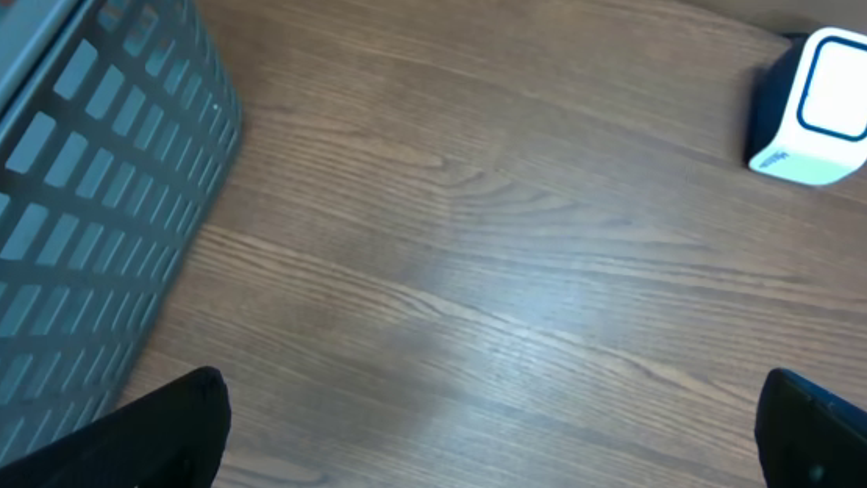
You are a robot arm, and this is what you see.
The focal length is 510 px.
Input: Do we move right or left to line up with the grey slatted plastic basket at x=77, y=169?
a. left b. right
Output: a.
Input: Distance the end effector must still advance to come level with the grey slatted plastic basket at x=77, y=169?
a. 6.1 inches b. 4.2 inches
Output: a.
